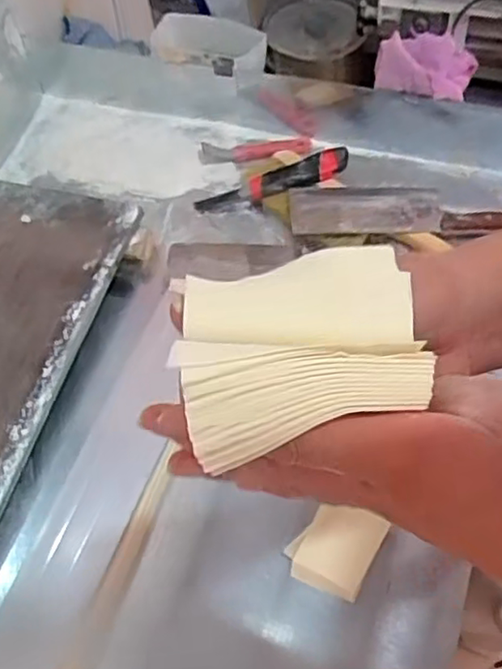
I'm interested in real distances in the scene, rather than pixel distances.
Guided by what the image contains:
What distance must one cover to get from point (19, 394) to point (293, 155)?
547 millimetres

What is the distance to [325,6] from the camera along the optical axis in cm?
244.0

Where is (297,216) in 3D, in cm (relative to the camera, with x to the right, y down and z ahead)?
(6.8, -14.7, 92.2)

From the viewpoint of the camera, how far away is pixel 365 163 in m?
1.048

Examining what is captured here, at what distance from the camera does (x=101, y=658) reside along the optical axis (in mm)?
591

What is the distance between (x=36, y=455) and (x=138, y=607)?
0.778ft

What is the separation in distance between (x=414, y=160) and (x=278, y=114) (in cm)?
23.0

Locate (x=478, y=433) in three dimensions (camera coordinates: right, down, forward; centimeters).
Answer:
(7.8, 3.5, 20.1)

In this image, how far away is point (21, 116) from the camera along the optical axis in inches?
46.04

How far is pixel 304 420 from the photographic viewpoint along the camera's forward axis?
212 mm

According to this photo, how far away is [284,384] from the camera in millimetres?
215

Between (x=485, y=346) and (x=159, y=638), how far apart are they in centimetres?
49.0

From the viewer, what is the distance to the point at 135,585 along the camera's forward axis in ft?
2.085

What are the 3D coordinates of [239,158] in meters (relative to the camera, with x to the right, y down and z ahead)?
(-0.015, -0.252, 1.062)

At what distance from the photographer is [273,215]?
0.979 meters

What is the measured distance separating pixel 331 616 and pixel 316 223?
54.2 cm

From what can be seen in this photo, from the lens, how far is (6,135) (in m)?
1.169
